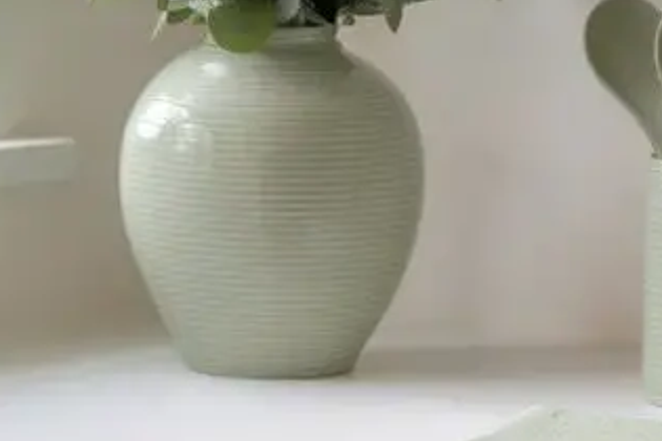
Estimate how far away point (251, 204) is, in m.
1.844
